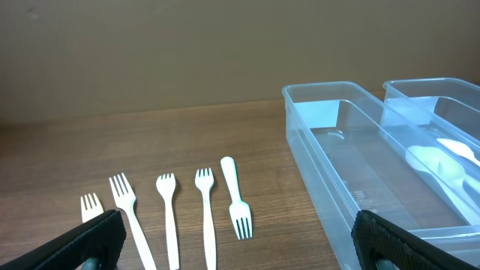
Along the tool axis, the white fork near column 124, row 195 sits beyond the tool tip by 211 mm.
Taken left-right from the claw, the white fork near column 124, row 195 is located 171 mm left.
